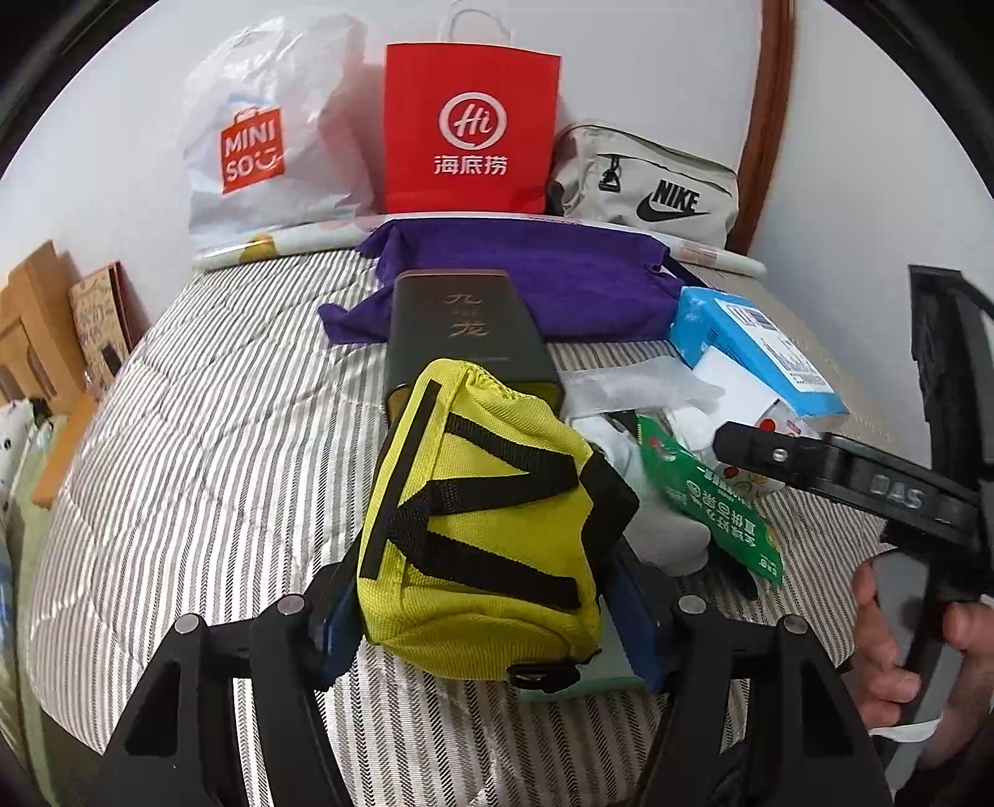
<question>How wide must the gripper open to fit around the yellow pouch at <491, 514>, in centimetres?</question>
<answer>6.4</answer>
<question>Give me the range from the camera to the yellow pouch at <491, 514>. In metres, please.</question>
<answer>0.100</answer>
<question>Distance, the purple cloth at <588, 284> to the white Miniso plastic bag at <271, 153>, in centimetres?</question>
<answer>39.4</answer>
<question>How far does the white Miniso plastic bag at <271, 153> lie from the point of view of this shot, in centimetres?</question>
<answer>29.0</answer>
